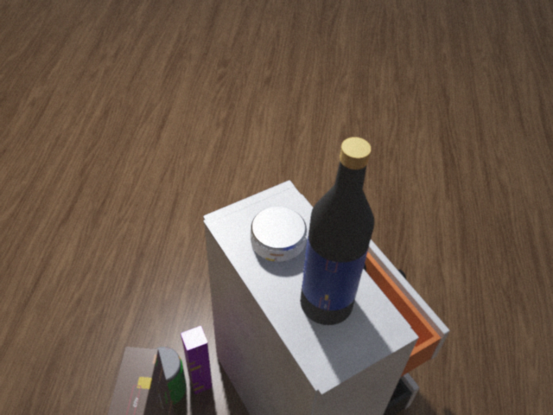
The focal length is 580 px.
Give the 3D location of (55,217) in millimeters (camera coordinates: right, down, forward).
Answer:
(-570, 26, 1504)

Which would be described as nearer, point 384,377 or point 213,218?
point 384,377

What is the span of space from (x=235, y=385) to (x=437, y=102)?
1.136m

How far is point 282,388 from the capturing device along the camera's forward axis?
0.881 m

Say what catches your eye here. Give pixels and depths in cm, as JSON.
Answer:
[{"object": "can", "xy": [278, 233], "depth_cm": 85.9}, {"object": "bottle", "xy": [338, 240], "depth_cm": 66.0}, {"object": "box", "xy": [197, 359], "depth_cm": 110.3}]

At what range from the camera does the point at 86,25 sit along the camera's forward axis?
2.074 m

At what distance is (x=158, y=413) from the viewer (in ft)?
3.277

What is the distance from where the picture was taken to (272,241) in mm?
849

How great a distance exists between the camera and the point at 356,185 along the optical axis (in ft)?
2.039

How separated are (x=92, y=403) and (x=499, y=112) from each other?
4.742ft

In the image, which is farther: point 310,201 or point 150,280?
point 310,201

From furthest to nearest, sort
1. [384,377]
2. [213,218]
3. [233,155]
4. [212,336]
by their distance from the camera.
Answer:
[233,155] → [212,336] → [213,218] → [384,377]

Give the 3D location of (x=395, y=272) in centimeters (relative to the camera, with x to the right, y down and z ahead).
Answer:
(20.9, 11.5, 102.2)

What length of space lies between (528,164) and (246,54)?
973 millimetres

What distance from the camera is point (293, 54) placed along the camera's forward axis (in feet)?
6.575

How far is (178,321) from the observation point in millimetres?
1322

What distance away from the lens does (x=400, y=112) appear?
1824mm

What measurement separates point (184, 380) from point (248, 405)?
0.138 metres
